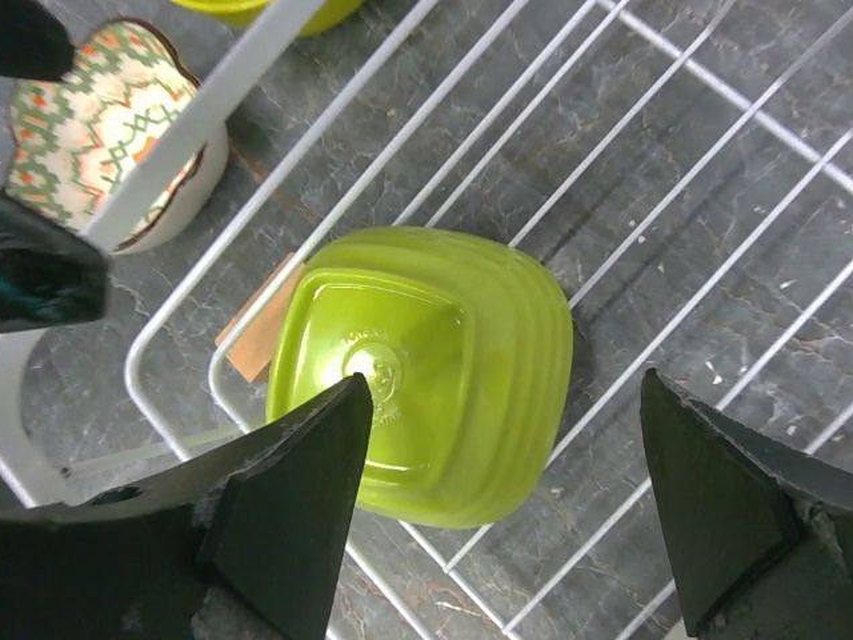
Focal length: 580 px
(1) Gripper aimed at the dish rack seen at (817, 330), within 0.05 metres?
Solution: no
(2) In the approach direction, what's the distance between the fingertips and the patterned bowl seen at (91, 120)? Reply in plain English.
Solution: The forward distance from the fingertips along the gripper's pointing direction to the patterned bowl seen at (91, 120) is 0.157 metres.
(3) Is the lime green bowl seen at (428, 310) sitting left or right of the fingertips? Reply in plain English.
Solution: To grasp the lime green bowl seen at (428, 310), the jaws have to slide left.
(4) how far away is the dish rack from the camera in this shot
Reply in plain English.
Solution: The distance from the camera to the dish rack is 0.210 metres.
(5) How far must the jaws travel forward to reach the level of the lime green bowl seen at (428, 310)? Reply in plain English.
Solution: The forward offset of the lime green bowl seen at (428, 310) from the gripper's fingertips along the approach axis is 0.023 metres.
